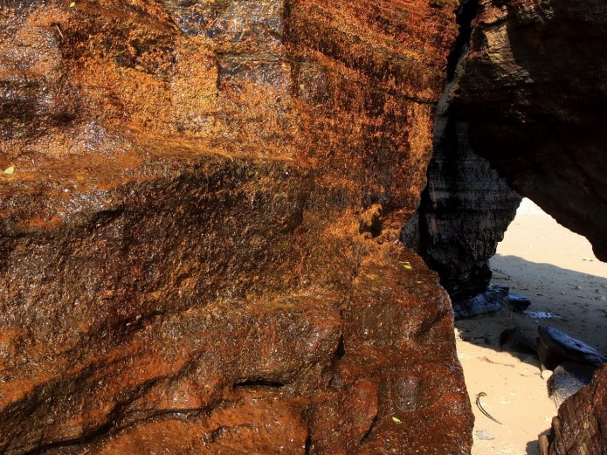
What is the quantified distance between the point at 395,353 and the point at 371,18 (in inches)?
94.2

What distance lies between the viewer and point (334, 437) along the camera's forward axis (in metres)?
3.10

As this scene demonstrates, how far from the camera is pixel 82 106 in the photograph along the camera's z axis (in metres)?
2.92

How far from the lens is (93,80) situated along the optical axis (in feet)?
9.84

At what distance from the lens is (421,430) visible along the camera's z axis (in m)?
3.37

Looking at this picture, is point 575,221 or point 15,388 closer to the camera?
point 15,388

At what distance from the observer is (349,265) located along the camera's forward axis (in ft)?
12.4

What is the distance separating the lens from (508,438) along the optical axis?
15.7 feet

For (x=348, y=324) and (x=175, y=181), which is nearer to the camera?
(x=175, y=181)

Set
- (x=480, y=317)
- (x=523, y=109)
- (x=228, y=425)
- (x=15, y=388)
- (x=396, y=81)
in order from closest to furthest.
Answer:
(x=15, y=388) → (x=228, y=425) → (x=396, y=81) → (x=523, y=109) → (x=480, y=317)

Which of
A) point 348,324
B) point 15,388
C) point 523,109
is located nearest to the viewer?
point 15,388

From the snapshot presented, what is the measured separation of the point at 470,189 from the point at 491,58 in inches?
154

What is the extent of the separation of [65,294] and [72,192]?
0.48 metres

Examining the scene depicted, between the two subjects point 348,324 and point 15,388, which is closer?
point 15,388

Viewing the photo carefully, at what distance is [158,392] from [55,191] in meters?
1.08

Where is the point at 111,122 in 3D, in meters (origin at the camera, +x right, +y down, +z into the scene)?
(-1.01, -0.55, 3.00)

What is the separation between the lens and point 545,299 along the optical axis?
11.0 m

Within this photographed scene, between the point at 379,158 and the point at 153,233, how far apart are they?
1.88m

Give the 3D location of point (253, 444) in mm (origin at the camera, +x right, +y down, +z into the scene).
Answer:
(-251, 1099, 2838)

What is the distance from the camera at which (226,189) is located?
3.11 meters

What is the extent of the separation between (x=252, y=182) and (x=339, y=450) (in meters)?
1.56

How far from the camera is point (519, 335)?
7.32m

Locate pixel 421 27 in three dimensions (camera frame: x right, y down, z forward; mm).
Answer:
(919, -1555, 4419)
